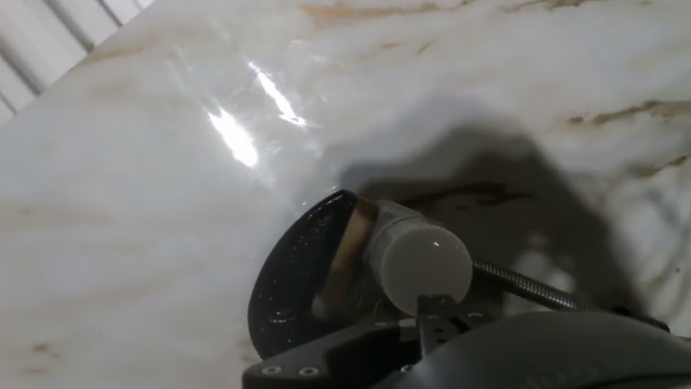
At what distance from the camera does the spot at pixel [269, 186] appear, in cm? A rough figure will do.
Roughly 35 centimeters.
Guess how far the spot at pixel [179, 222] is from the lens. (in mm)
That's 344 millimeters.
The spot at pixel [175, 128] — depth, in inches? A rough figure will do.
About 13 inches from the camera.
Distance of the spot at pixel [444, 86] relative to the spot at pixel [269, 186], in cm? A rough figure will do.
roughly 14 centimeters
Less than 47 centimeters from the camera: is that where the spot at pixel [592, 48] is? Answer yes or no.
yes
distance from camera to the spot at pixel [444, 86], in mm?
Roughly 348 millimeters from the viewpoint.
